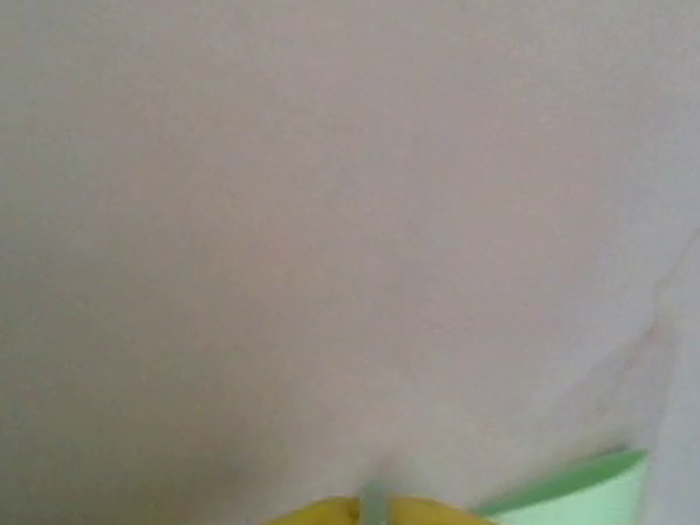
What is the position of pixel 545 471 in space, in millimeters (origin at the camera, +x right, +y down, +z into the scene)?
(34, 36, 142)

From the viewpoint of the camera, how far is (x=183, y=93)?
8.2 centimetres

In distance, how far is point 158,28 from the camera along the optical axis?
0.258 feet

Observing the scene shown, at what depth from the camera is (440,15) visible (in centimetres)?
10.0

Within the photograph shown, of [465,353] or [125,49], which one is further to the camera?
[465,353]

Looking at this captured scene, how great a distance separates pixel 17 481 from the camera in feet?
0.269

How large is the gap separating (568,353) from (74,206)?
0.290 ft

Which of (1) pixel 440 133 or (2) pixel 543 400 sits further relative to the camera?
(2) pixel 543 400

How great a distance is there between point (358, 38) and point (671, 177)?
7.6cm

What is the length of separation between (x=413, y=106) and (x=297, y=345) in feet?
0.107

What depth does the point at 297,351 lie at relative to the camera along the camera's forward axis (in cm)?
10.0

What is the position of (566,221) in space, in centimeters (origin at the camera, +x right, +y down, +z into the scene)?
(3.4, -0.6, 12.8)

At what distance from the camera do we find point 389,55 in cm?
9.7

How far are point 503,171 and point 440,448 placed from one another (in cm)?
4.1

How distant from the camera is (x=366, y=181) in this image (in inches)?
3.94

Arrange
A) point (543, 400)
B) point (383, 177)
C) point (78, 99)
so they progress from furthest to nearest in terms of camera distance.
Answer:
point (543, 400)
point (383, 177)
point (78, 99)

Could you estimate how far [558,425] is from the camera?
0.463 ft

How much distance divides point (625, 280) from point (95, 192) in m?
0.097

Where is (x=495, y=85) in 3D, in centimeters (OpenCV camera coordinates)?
(1.9, -2.4, 11.0)

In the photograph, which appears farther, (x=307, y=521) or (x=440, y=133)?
(x=440, y=133)

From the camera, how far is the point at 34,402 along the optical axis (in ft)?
0.265

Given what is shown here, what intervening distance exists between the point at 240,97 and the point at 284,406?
38mm

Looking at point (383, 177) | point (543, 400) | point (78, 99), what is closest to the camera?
point (78, 99)
